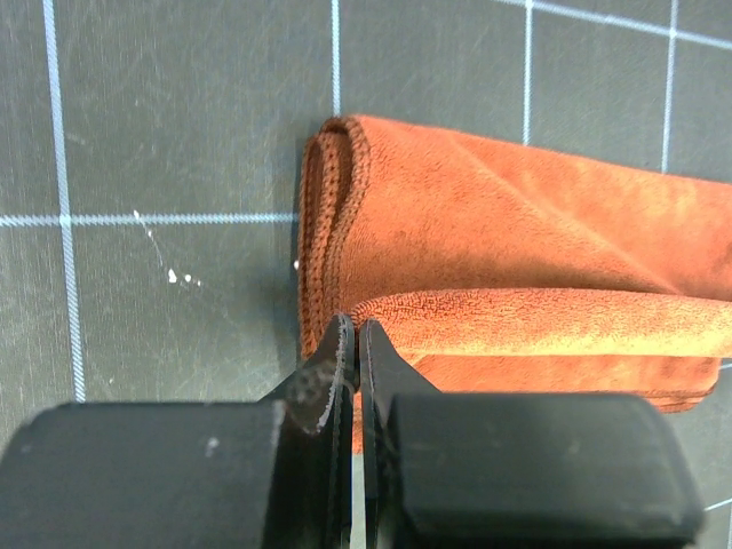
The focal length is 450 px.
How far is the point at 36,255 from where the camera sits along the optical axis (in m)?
0.159

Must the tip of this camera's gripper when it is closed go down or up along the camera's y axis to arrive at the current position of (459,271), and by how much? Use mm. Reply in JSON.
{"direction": "up", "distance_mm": 21}

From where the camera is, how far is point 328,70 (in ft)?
0.630

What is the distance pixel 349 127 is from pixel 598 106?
0.159 meters

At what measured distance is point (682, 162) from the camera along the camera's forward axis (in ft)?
0.925

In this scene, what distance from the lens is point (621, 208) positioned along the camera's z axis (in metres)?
0.250

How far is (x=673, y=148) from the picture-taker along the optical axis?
0.910 feet

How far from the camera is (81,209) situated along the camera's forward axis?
163 millimetres

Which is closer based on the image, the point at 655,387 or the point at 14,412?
the point at 14,412

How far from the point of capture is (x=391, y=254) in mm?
190

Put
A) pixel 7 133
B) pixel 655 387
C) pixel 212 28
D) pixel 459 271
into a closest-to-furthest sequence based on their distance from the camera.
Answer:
1. pixel 7 133
2. pixel 212 28
3. pixel 459 271
4. pixel 655 387

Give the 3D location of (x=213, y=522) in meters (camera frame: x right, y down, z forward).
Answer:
(-0.010, 0.016, 0.029)

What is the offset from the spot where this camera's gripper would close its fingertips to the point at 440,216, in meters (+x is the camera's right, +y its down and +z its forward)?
(0.035, -0.044, 0.046)

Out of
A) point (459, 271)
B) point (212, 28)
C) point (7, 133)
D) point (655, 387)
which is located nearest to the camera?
point (7, 133)

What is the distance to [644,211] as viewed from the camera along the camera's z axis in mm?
257

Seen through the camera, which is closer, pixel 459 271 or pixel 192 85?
pixel 192 85

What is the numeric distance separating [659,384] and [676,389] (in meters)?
0.016

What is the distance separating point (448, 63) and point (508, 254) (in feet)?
0.313

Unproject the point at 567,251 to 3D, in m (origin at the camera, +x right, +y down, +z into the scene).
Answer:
(0.099, -0.013, 0.220)

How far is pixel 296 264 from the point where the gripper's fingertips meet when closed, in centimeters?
5.8

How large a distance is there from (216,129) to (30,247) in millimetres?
79

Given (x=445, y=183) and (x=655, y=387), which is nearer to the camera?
(x=445, y=183)

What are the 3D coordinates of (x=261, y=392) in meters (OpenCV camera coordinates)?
(-0.046, 0.050, 0.195)

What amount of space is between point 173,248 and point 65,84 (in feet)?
0.221

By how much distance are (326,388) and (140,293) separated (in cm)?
11.7

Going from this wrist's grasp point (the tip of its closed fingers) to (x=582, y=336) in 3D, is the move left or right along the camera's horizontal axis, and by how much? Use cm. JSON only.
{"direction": "right", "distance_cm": 8.8}

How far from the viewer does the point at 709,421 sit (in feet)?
1.050
